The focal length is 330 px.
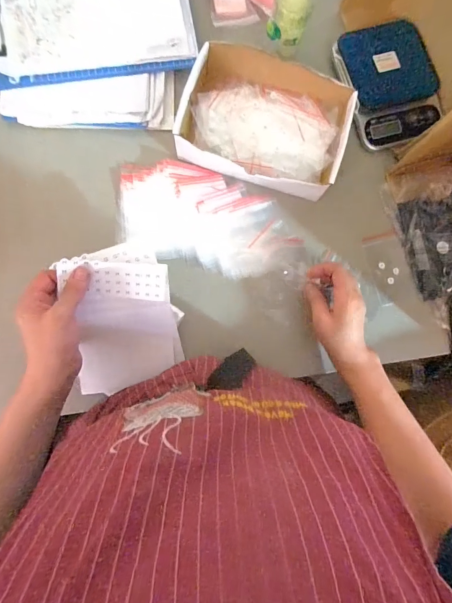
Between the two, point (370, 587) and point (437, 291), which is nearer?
point (370, 587)

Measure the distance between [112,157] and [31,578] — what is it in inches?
18.66

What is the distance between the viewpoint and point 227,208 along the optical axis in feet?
1.625

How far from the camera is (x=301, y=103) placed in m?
0.498

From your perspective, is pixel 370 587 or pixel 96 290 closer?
pixel 370 587

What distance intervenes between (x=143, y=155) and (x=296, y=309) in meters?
0.329

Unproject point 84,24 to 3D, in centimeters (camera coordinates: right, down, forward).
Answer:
(-21.3, -41.8, 47.2)

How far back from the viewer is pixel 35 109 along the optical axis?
0.482 meters

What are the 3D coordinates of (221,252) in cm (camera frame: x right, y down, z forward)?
(-0.6, -7.4, 49.1)

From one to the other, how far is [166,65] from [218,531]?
58.4cm

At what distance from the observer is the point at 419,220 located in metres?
0.469

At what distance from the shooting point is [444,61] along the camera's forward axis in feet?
1.597

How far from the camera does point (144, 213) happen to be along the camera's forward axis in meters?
0.479

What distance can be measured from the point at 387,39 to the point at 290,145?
9.40 inches

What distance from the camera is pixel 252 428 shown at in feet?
0.930

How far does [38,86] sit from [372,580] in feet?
2.146

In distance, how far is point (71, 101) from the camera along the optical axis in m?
0.486

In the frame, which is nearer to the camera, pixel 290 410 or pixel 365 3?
pixel 290 410

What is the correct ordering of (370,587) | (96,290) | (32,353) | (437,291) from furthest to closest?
(437,291) → (96,290) → (32,353) → (370,587)

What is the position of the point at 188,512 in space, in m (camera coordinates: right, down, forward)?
(-0.023, 0.129, 0.219)

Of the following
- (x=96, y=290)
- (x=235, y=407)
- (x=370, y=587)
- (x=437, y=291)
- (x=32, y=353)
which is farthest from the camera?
(x=437, y=291)

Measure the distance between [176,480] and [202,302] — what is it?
288 millimetres

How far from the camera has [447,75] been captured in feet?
1.621
